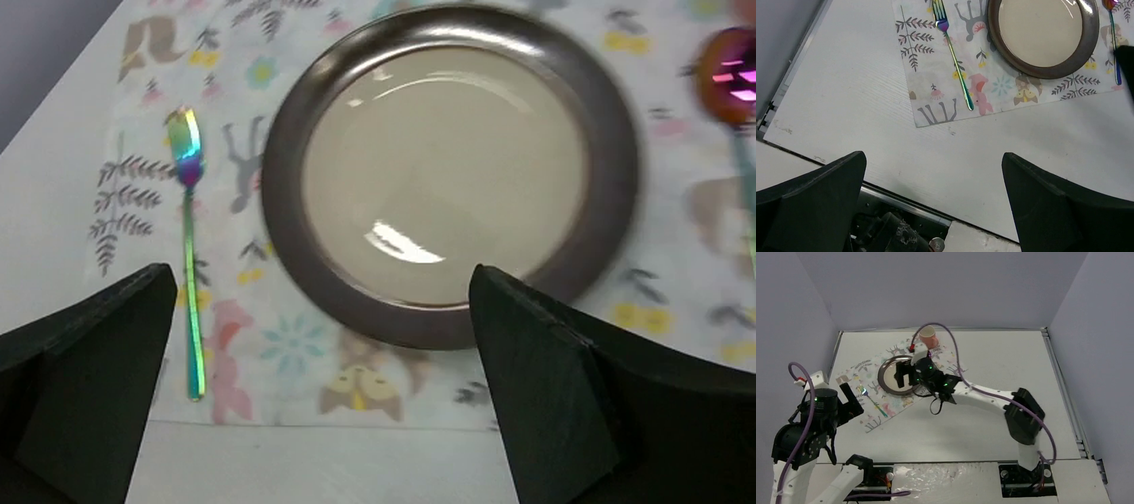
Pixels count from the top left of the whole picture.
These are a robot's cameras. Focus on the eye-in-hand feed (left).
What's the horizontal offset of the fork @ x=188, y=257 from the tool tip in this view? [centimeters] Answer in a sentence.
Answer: Compared with the fingertips, the fork @ x=188, y=257 sits off to the side by 9.3 cm to the left.
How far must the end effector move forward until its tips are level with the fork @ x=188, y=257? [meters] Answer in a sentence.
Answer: Along where the gripper points, the separation between its tips and the fork @ x=188, y=257 is 0.136 m.
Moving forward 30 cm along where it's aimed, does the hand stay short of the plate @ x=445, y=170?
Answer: no
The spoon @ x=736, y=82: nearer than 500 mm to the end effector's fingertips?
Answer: yes
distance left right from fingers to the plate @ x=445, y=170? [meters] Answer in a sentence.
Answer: Taken left-right from the claw, the plate @ x=445, y=170 is located 0.080 m to the right.
